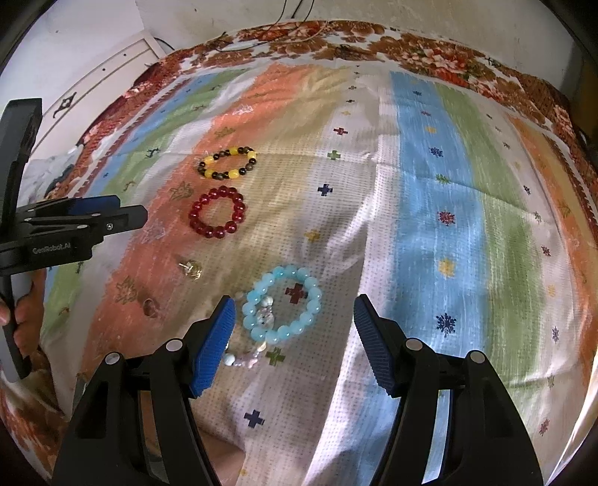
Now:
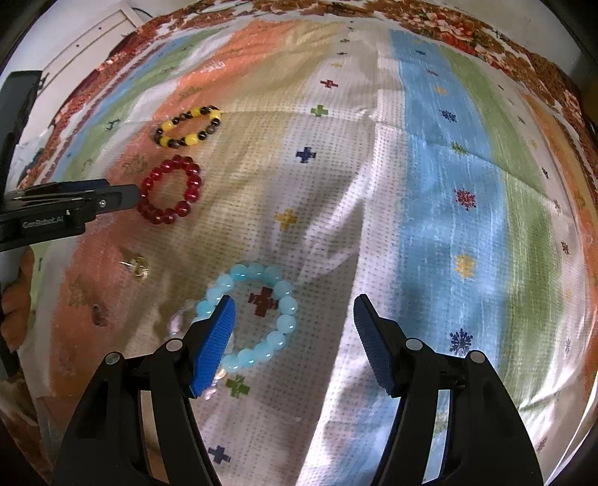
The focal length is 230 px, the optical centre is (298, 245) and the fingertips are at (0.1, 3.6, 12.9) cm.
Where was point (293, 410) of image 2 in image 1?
[319, 370]
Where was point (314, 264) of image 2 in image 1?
[333, 266]
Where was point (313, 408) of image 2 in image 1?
[334, 368]
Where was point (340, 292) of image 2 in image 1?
[351, 284]
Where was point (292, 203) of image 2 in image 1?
[316, 225]
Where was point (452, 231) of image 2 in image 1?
[435, 242]
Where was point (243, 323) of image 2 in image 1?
[280, 309]
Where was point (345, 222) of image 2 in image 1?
[354, 237]
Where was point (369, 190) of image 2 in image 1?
[371, 215]
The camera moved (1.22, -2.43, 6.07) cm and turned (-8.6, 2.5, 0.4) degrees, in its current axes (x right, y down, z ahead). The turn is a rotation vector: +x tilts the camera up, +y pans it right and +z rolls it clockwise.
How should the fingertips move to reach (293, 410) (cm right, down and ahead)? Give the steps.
Match in image 1: (319, 370)
Lens distortion: too large to triangulate
Estimated depth ~ 11.0 cm
Right of the camera ~ -0.3 cm
Down from the camera ~ 9.7 cm
Offset = (right, down, depth) - fingertips = (-0.3, 9.7, 11.0) - (0.1, 3.6, 12.9) = (-0.4, 6.1, -1.9) cm
Between the fingers? no
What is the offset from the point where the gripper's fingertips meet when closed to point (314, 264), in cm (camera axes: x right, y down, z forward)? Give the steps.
Match in image 1: (333, 266)
Lens distortion: small
Corrected for the turn = (333, 266) rotated by (8.6, -2.5, -0.4) degrees = (323, 231)
Shift in y = 231 - 264 = -33 px
Pixels from centre = 231 - 245 = -14 px
Depth = (focal length * move down - pixels from centre * move ahead) / shift = (230 * (-2.43) - (-14) * 6.07) / (-33) = (-558.9 - (-84.98)) / (-33) = -473.92 / (-33) = 14.4 cm
Right of the camera = (x - centre x) * depth / focal length = (314 - 298) * 14.4 / 230 = 1.0 cm
Down from the camera = (y - centre y) * depth / focal length = (264 - 245) * 14.4 / 230 = 1.2 cm
Offset = (right, down, depth) - fingertips = (1.0, 1.2, 14.4) - (0.1, 3.6, 12.9) = (0.9, -2.4, 1.5) cm
Between the fingers? no
